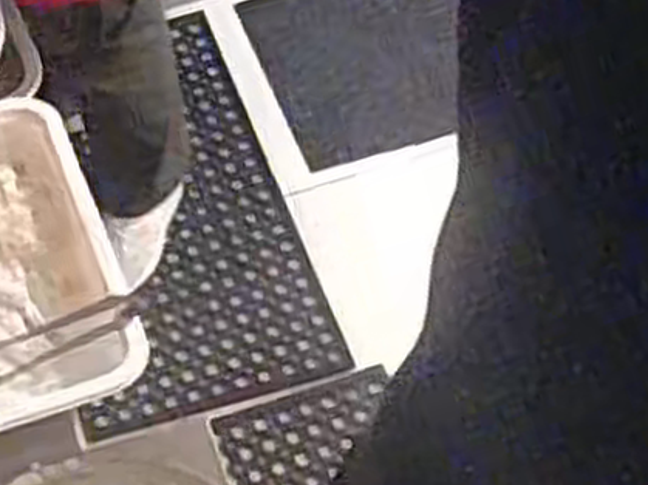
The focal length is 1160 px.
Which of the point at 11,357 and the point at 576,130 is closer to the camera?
the point at 576,130

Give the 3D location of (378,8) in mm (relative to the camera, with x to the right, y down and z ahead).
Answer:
(102, -462, 2353)

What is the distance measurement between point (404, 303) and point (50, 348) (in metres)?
1.231

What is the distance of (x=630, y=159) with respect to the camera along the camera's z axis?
426 millimetres

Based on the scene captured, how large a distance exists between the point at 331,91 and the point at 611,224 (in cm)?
189.3

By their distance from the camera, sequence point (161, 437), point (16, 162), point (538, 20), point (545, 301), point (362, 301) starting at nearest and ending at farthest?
point (538, 20) < point (545, 301) < point (161, 437) < point (16, 162) < point (362, 301)

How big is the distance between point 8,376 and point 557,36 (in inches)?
19.52

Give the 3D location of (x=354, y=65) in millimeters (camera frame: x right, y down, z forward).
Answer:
(57, -347, 2324)

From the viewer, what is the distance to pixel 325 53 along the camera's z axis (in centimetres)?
231.3

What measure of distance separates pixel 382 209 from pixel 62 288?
1.221 m

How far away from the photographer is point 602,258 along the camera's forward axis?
0.438m

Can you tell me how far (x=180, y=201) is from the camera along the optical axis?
1.854m

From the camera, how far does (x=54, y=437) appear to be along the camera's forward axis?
77.4cm

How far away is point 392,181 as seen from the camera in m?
2.044

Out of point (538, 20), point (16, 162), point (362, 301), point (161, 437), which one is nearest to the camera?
point (538, 20)

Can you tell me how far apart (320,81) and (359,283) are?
20.23 inches

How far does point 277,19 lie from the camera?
7.482ft

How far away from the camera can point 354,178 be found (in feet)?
6.661

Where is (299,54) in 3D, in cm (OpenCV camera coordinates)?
(-5.2, -36.7, 230.2)

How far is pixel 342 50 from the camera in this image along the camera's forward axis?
232.3 cm

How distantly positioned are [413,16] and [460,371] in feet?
6.459

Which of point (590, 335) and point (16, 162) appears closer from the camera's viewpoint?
point (590, 335)
